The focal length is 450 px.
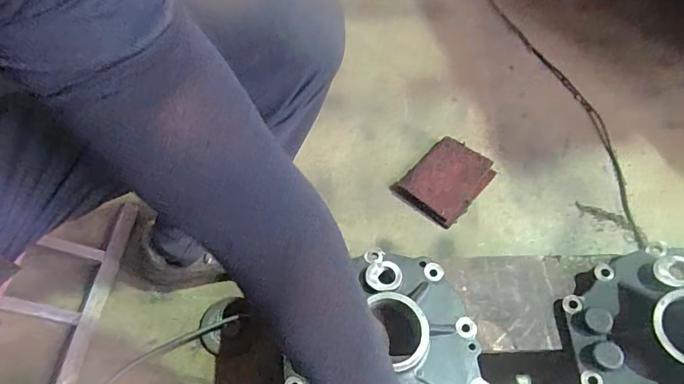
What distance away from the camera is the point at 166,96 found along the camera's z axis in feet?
0.741

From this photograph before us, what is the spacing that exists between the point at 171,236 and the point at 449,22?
748mm

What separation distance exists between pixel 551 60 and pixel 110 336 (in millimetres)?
1007

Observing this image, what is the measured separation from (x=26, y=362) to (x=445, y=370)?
1.974 feet

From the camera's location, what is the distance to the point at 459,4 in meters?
0.997

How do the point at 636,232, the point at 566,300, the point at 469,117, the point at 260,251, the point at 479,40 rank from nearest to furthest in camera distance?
the point at 260,251, the point at 566,300, the point at 636,232, the point at 469,117, the point at 479,40

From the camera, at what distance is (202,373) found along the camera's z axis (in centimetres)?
64.7

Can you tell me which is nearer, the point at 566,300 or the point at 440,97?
the point at 566,300

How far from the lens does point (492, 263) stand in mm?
596

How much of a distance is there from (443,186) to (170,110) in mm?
620

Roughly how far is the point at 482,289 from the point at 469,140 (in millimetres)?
362

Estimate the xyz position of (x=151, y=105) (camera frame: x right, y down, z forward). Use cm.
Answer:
(-9.6, -4.4, 22.5)

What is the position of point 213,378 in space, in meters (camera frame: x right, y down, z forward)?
(-0.186, 0.270, 0.645)

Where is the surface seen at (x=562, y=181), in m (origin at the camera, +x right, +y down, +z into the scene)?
(0.402, -0.019, 0.813)

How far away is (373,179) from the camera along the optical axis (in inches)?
32.26

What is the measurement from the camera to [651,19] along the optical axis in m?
1.156

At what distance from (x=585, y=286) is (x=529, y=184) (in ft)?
0.925

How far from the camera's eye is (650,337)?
49.5 cm

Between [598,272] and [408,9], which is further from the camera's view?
[408,9]

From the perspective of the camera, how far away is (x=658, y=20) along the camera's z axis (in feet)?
3.766

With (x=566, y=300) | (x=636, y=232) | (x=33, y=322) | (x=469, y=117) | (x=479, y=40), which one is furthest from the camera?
(x=479, y=40)

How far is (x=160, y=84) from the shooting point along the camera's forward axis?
0.733ft

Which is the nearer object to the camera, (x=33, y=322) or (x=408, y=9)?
(x=33, y=322)
